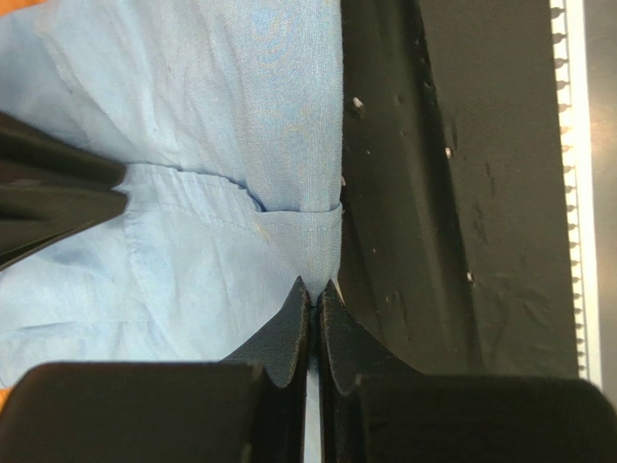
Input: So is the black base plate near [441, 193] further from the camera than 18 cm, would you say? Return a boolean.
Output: true
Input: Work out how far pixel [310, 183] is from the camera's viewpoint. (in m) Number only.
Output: 0.136
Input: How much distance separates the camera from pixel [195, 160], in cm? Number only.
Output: 24.2
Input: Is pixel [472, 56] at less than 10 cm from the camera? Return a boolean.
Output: false
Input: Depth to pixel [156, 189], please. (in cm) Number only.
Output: 25.4
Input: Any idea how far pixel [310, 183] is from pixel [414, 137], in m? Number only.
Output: 0.110
